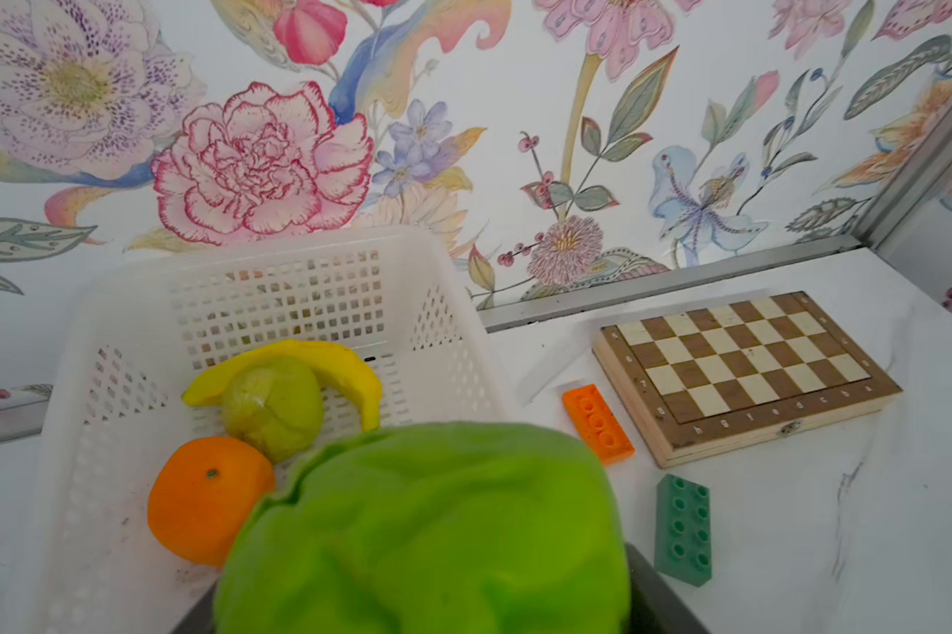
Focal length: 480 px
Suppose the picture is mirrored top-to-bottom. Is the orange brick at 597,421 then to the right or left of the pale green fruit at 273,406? right
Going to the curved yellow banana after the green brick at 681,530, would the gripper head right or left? left
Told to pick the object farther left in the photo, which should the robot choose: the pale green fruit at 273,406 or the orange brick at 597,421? the pale green fruit
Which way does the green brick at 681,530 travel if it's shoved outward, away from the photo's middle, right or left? right
